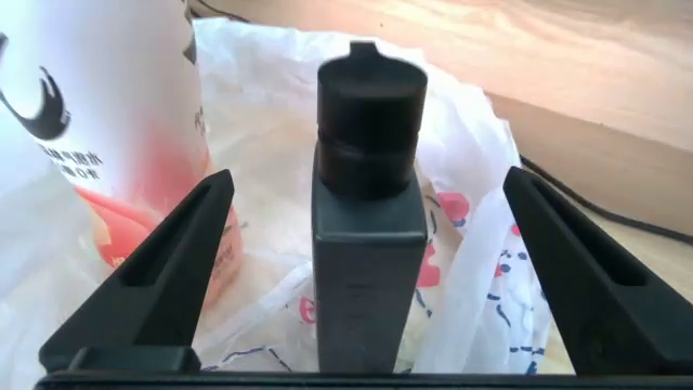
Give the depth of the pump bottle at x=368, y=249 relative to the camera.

about 111 millimeters

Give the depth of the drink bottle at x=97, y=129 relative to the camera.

about 115 millimeters

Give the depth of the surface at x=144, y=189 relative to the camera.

about 139 millimeters

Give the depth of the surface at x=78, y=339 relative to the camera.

about 64 millimeters

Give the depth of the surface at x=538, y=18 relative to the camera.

about 342 millimeters

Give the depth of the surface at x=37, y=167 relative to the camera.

about 252 millimeters

